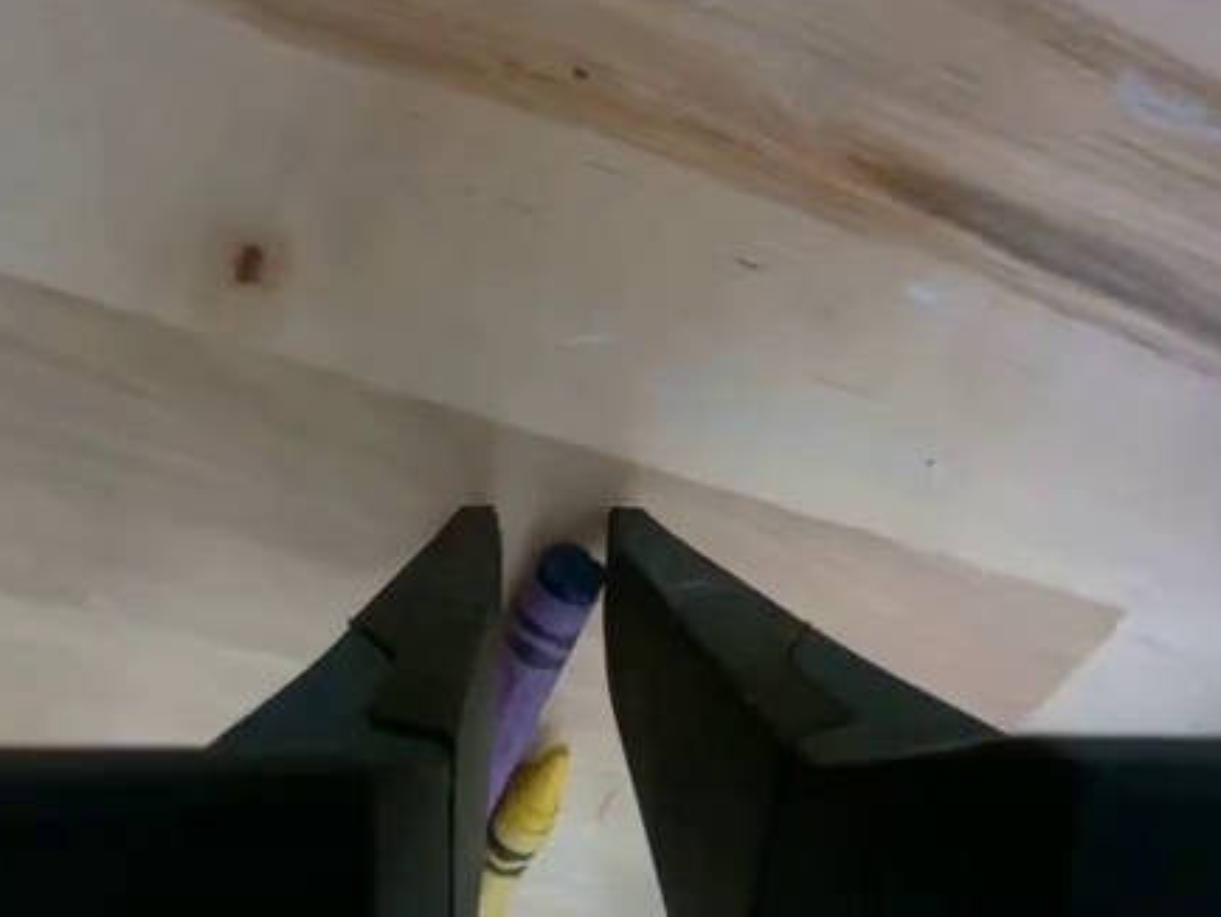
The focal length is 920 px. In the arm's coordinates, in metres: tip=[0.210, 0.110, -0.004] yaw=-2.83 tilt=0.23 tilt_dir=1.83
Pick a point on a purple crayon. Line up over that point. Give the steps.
Purple crayon: pixel (538, 651)
Where the gripper would land: (571, 560)
Gap right in the picture ≈ -0.004 m
Gap up in the picture ≈ -0.012 m
Picture right, in the arm's axes = (cos(yaw), sin(yaw)) = (cos(-2.83), sin(-2.83)) = (-0.952, -0.307)
Picture up, in the arm's axes = (-sin(yaw), cos(yaw)) = (0.307, -0.952)
Move = gap right × picture right + gap up × picture up = -0.004 × (-0.952, -0.307) + (-0.012) × (0.307, -0.952) = (0.000, 0.013) m
Target = tip + move = (0.210, 0.110) + (0.000, 0.013) = (0.210, 0.123) m
Length of the move = √(0.000² + 0.013²) = 0.013 m
Lined up before the move (within 0.02 m)? 0.013 < 0.02, so yes
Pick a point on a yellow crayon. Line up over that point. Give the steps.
Yellow crayon: pixel (524, 805)
Where the gripper would land: (571, 560)
Gap right in the picture ≈ -0.005 m
Gap up in the picture ≈ -0.044 m
Picture right, in the arm's axes = (cos(yaw), sin(yaw)) = (cos(-2.83), sin(-2.83)) = (-0.952, -0.307)
Picture up, in the arm's axes = (-sin(yaw), cos(yaw)) = (0.307, -0.952)
Move = gap right × picture right + gap up × picture up = -0.005 × (-0.952, -0.307) + (-0.044) × (0.307, -0.952) = (-0.009, 0.043) m
Target = tip + move = (0.210, 0.110) + (-0.009, 0.043) = (0.201, 0.153) m
Length of the move = √((-0.009)² + 0.043²) = 0.044 m
Lined up before the move (within 0.02 m)? 0.044 ≥ 0.02, so no
